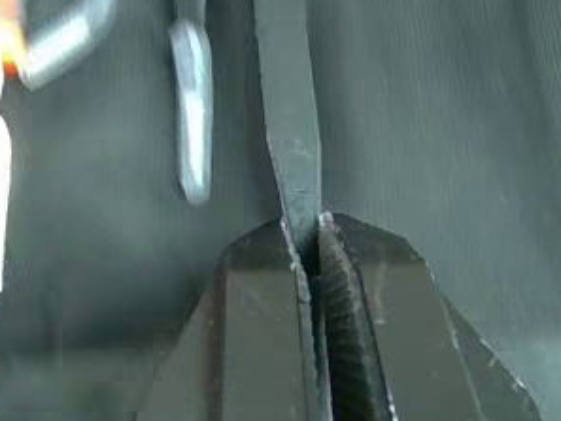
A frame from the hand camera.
Question: How far away from the viewer does the spot at pixel [87, 85] sit? A rough figure will do.
Answer: 111 millimeters.

Question: Please give distance of the spot at pixel [231, 63] from the spot at pixel [201, 325]. A rough figure will do.
Answer: 57 millimeters.

Question: distance from camera to the spot at pixel [337, 250]? A rough figure will do.
Answer: 89 millimeters.

Question: Seen from the camera, which is farther off, the spot at pixel [231, 63] or the spot at pixel [201, 325]?
Answer: The spot at pixel [231, 63].

Question: How far does the spot at pixel [378, 55] lie from the point of view of this shot? A rough figure will do.
Answer: 125 millimeters.

Question: I want to know how far the spot at pixel [87, 85] is from the spot at pixel [518, 106]. A rough figure will do.
Answer: 73 millimeters.

